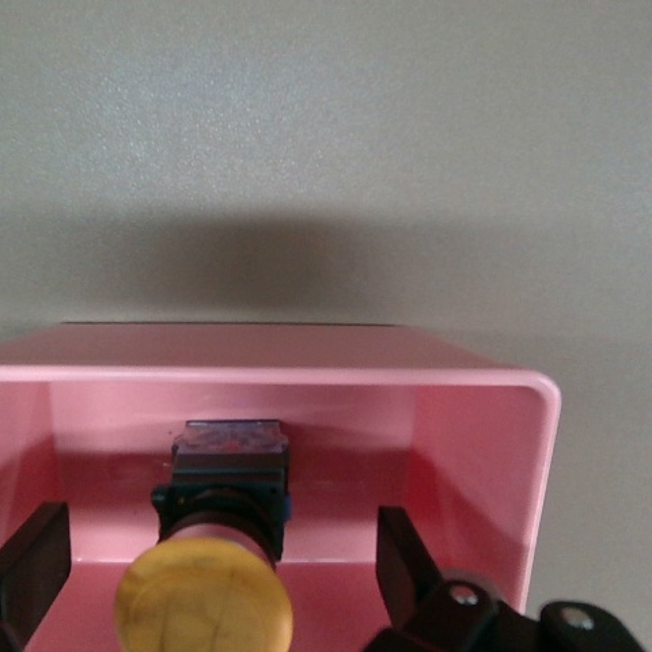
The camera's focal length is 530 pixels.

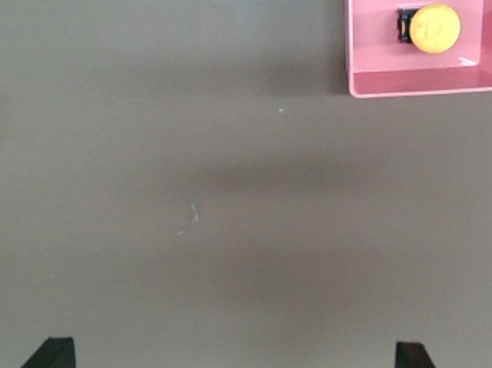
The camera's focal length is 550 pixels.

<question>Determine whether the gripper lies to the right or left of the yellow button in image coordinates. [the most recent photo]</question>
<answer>left</answer>
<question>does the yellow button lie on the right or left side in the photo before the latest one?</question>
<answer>left</answer>
